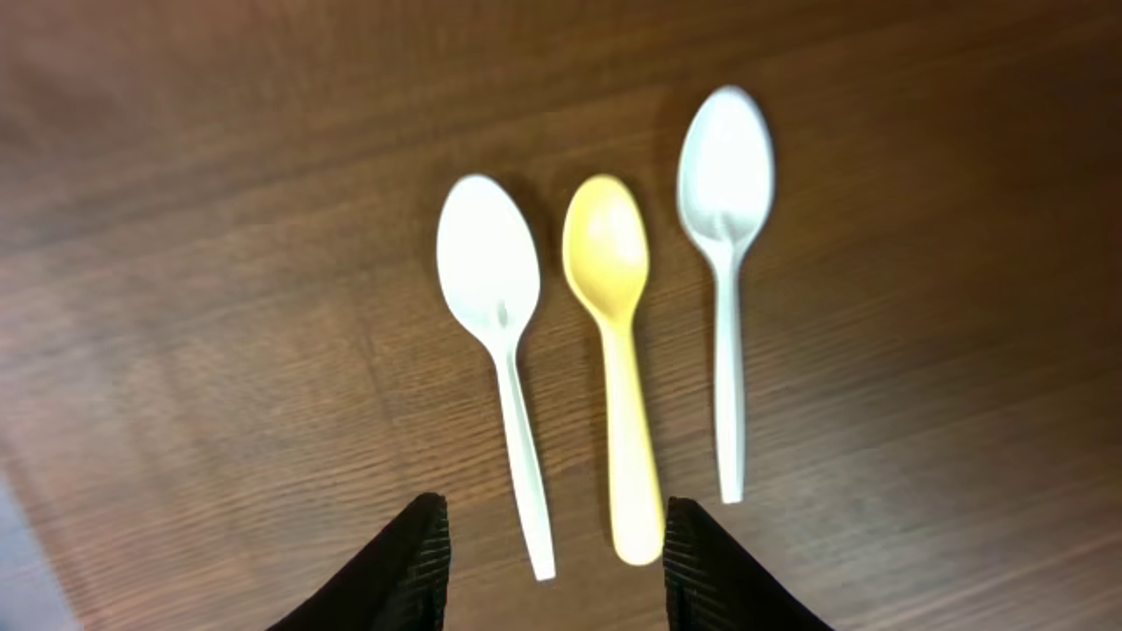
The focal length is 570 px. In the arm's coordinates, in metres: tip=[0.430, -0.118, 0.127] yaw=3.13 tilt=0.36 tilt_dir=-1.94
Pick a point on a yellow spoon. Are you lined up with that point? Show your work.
Yellow spoon: at (605, 255)
Spot straight below the gripper: (513, 370)
Error right in the picture ≈ 0.035 m
Error up in the picture ≈ 0.045 m
Picture right, in the arm's axes = (cos(yaw), sin(yaw)) = (cos(3.13), sin(3.13)) = (-1.000, 0.012)
Picture up, in the arm's axes = (-sin(yaw), cos(yaw)) = (-0.012, -1.000)
Move = error right × picture right + error up × picture up = 0.035 × (-1.000, 0.012) + 0.045 × (-0.012, -1.000) = (-0.036, -0.045) m
New position = tip + move = (0.430, -0.118) + (-0.036, -0.045) = (0.394, -0.163) m
Length of the move = √((-0.036)² + (-0.045)²) = 0.058 m
Lined up (within 0.02 m)? 0.058 ≥ 0.02, so no
